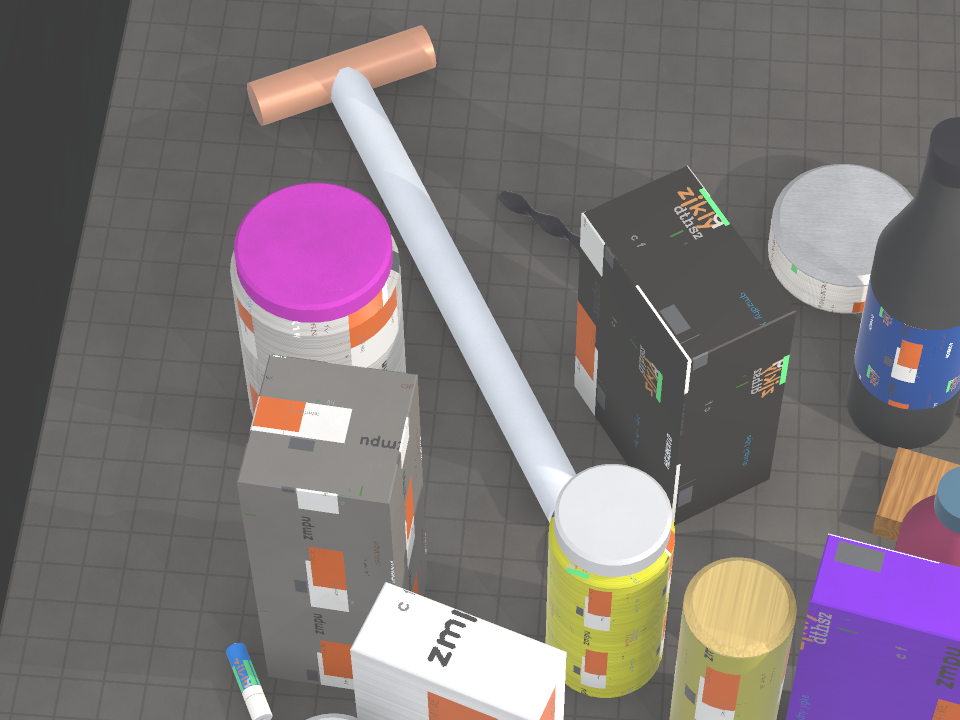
The z-distance from the camera to the can at (733,642) is 1.2 metres.
Along the camera's viewing axis, the point at (716,625) is 1.2 metres out.
In terms of distance to the camera, between the point at (958,555) and the point at (293,147) the larger belongs to the point at (293,147).
Seen from the camera, the box at (681,342) lies at a depth of 1.3 metres.
The jar at (609,578) appears at a camera distance of 1.3 metres.
